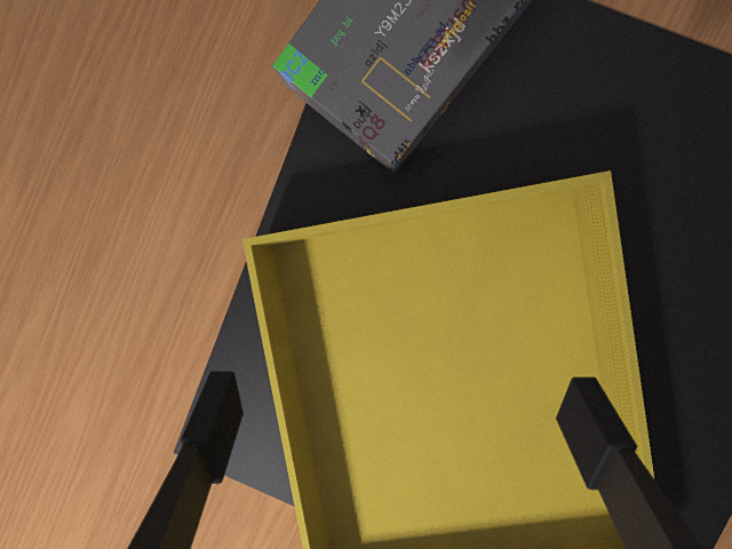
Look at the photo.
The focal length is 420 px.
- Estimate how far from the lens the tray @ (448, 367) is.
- 267 mm from the camera.
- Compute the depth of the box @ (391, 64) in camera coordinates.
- It's 230 mm away.
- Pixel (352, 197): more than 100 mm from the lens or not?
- yep
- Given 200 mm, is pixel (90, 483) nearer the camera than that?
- nope
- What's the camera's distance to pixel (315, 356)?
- Somewhere near 273 mm.
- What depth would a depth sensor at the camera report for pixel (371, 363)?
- Pixel (371, 363) sits about 271 mm away.
